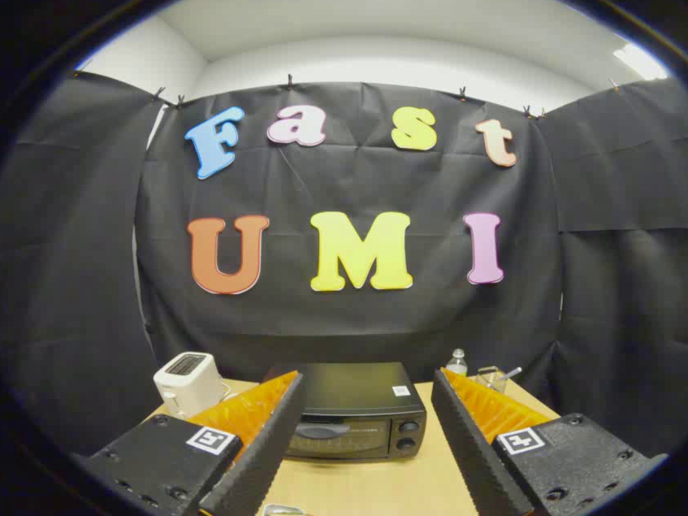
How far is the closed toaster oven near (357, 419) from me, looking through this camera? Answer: Approximately 36.4cm.
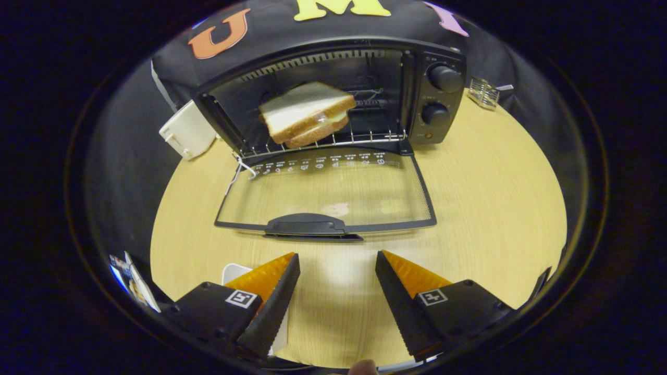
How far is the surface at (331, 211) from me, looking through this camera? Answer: Approximately 18.4cm.
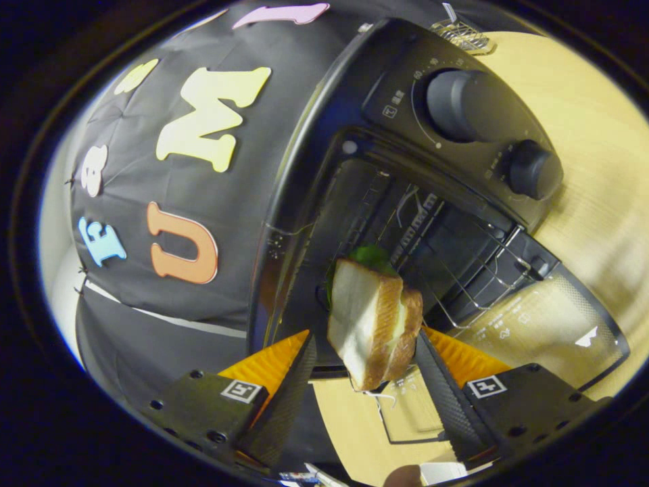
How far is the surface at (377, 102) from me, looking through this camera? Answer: Approximately 5.5cm.
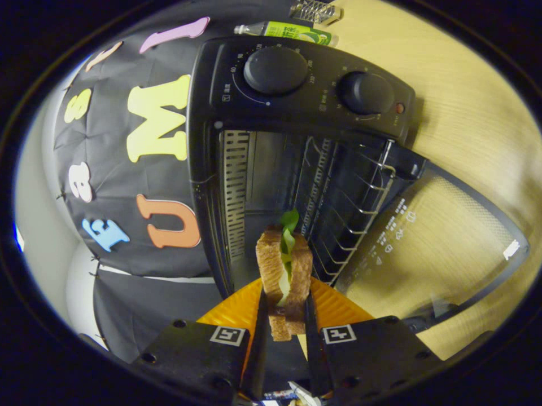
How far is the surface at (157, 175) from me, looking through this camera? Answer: Approximately 59.9cm.
